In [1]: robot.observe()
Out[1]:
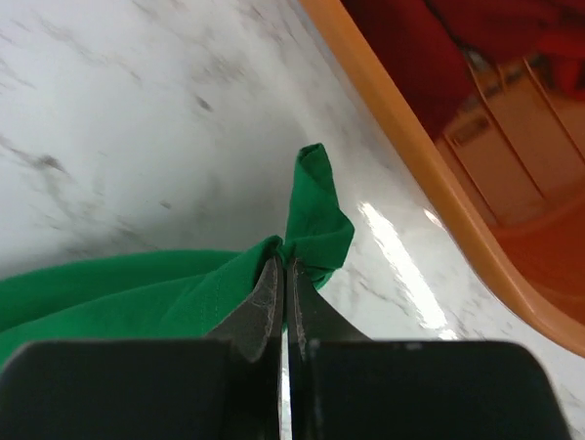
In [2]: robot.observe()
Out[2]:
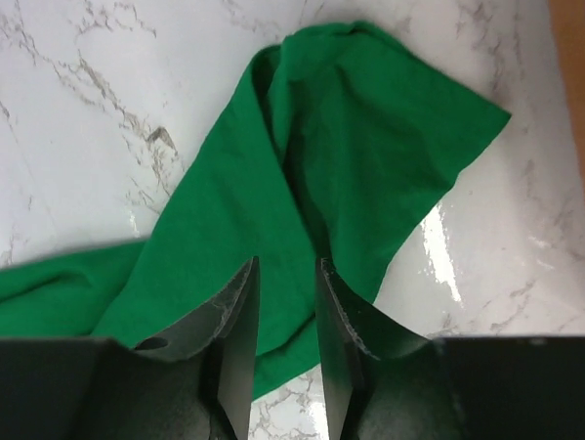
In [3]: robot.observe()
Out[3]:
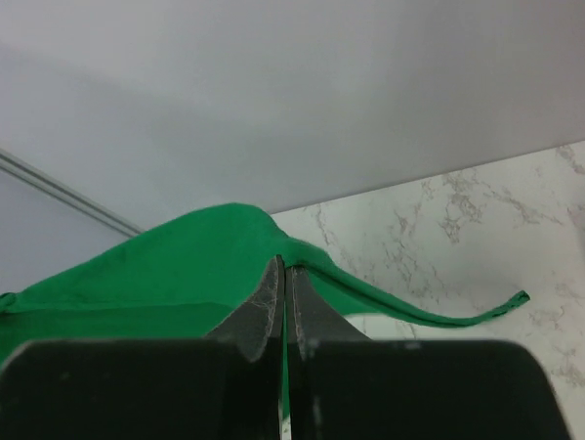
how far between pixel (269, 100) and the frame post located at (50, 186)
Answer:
57.8 centimetres
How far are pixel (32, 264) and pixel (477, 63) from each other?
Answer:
89.6 centimetres
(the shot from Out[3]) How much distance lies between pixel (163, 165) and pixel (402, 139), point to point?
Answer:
45.2 centimetres
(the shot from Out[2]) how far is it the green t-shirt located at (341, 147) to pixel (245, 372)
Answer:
14.8 centimetres
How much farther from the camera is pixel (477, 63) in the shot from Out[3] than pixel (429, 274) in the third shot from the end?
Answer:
19.8 centimetres
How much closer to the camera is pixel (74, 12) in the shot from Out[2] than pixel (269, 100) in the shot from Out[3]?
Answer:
33.6 centimetres
